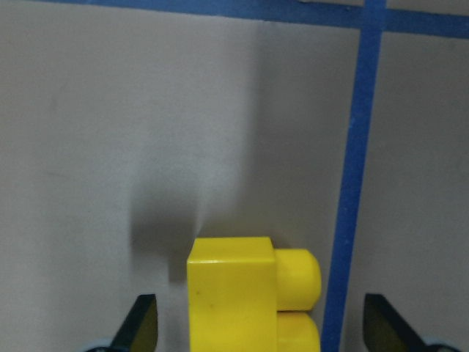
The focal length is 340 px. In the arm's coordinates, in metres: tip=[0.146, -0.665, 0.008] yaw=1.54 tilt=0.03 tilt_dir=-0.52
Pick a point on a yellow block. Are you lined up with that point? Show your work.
Yellow block: at (242, 301)
Going straight down, the gripper lands at: (262, 298)
Offset right in the image ≈ -0.009 m
Offset up in the image ≈ 0.008 m
Image right, in the arm's axes = (cos(yaw), sin(yaw)) = (cos(1.54), sin(1.54)) = (0.031, 1.000)
Image up, in the arm's axes = (-sin(yaw), cos(yaw)) = (-1.000, 0.031)
Move = offset right × image right + offset up × image up = -0.009 × (0.031, 1.000) + 0.008 × (-1.000, 0.031) = (-0.008, -0.009) m
New position = tip + move = (0.146, -0.665) + (-0.008, -0.009) = (0.138, -0.674) m
Distance to move = √((-0.008)² + (-0.009)²) = 0.012 m
Lined up (within 0.02 m)? 0.012 < 0.02, so yes
